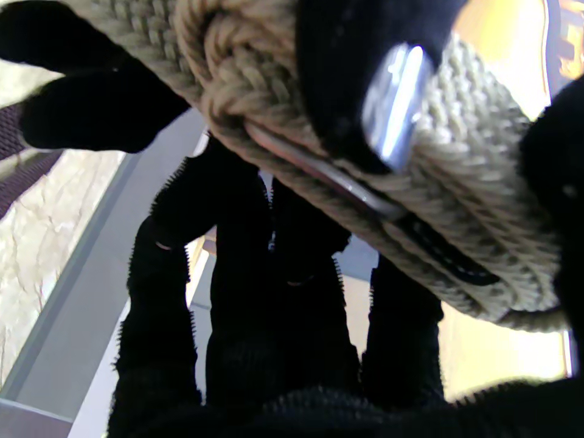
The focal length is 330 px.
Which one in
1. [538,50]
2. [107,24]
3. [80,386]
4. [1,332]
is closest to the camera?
[107,24]

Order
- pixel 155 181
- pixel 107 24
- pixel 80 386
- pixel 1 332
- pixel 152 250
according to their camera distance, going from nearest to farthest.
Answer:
1. pixel 107 24
2. pixel 152 250
3. pixel 1 332
4. pixel 80 386
5. pixel 155 181

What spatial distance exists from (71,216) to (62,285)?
0.274 ft

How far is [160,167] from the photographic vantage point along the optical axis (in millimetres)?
461

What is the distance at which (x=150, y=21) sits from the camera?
0.075 m

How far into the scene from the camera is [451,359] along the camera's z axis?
1.317 feet

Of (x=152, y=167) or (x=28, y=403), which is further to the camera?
(x=152, y=167)

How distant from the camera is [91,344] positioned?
0.375 m

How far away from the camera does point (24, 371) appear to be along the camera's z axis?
1.184ft

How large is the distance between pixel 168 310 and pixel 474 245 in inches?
3.22

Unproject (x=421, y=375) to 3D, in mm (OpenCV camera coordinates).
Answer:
(40, 48, 101)

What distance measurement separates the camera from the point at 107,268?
40.6cm

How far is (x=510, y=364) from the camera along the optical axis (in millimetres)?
405

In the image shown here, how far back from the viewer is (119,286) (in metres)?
0.400

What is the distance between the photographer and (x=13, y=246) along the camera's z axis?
30.0 centimetres

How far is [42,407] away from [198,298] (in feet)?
0.609

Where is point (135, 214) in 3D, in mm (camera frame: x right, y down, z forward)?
(-200, -6, 434)

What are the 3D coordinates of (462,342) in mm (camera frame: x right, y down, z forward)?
(215, 155, 410)

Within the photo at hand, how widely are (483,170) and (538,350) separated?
19.06 inches

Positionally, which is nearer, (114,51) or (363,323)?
(114,51)

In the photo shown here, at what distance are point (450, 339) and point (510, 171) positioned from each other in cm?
41.3

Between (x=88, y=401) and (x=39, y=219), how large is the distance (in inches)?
7.68
